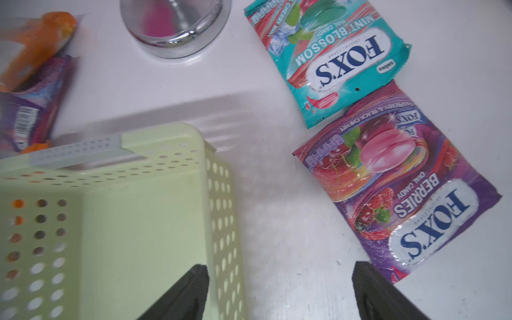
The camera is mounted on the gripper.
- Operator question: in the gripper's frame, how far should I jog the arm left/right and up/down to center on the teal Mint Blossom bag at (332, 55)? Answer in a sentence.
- Go 0.068 m right and 0.103 m up.
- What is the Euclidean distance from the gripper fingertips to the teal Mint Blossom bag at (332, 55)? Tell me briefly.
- Something like 0.210 m.
